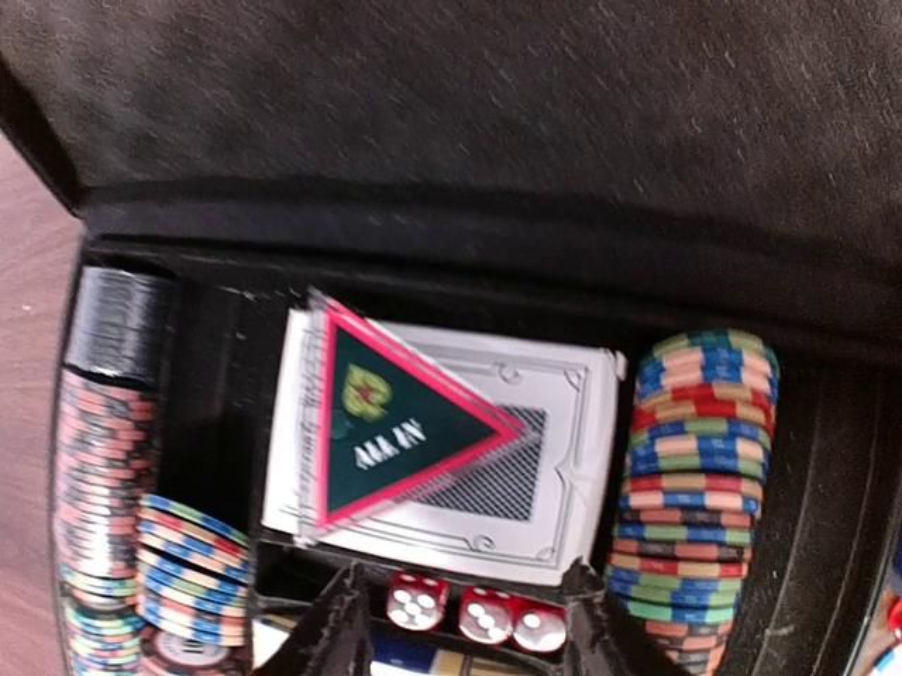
Is the red dice at [417, 599] less than 0.7 in from where the fingers end? Yes or no?
no
What is the distance between the camera and the die at [486, 609] (inches)? Roughly is fine.
Its depth is about 5 in.
Is the closest approach of the TCP's axis to the die at [486, 609] within 0.9 in? Yes or no?
no
